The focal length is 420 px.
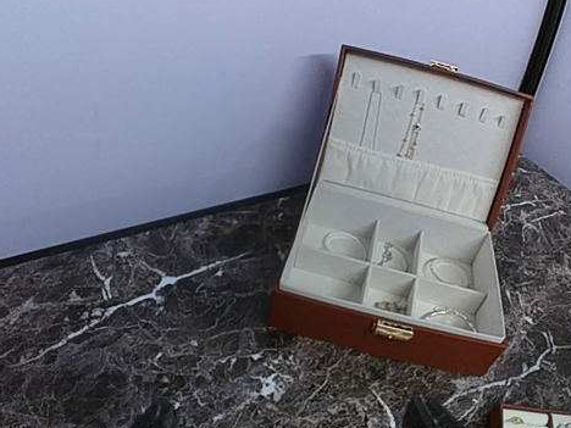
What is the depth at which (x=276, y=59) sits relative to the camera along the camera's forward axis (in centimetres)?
47.4

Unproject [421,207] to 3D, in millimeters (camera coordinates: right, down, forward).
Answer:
(166, -7, 494)

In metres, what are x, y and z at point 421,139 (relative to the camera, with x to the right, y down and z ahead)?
(0.160, -0.087, 0.470)

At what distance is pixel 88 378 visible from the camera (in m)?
0.33

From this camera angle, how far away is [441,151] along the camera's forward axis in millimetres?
470

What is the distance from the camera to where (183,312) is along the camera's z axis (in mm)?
410

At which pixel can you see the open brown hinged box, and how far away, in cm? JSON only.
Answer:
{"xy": [367, 327], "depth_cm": 37.1}

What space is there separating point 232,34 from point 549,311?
51.2cm

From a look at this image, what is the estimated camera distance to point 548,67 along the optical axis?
0.75 metres

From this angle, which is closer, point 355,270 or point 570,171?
point 355,270

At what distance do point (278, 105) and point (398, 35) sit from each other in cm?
20.6

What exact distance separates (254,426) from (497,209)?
37.1cm

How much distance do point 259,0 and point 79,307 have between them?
380 millimetres

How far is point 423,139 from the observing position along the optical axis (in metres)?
0.47

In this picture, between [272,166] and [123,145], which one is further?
[272,166]

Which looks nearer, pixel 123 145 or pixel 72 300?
pixel 72 300

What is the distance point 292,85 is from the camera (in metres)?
0.51

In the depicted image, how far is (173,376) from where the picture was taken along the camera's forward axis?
0.35 m
